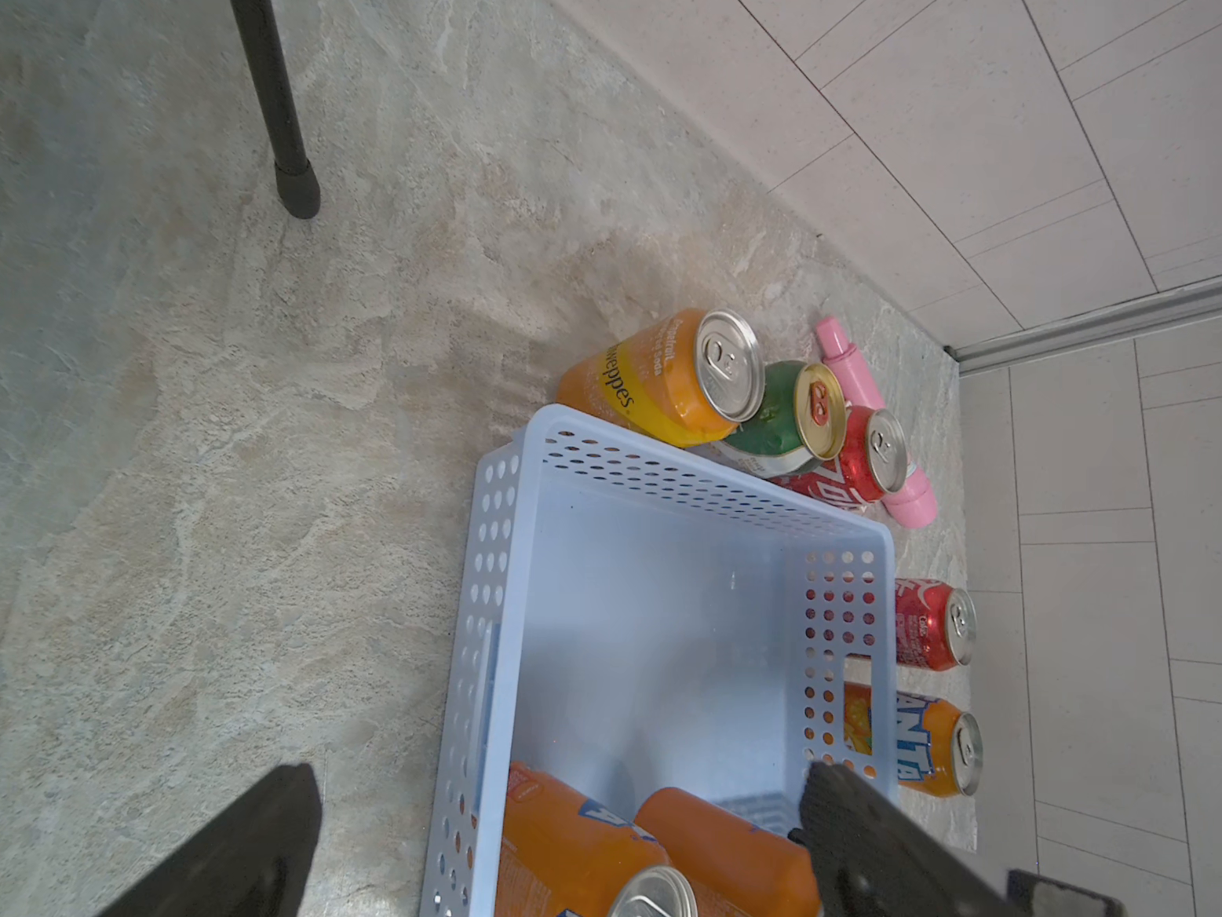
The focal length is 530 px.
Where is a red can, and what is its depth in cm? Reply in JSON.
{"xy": [864, 474], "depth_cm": 33.9}
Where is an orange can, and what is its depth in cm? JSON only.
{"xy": [676, 383], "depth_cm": 25.0}
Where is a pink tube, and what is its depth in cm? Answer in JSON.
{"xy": [844, 353], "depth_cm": 50.6}
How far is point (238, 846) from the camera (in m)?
0.07
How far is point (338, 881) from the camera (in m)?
0.24
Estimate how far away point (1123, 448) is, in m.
0.62
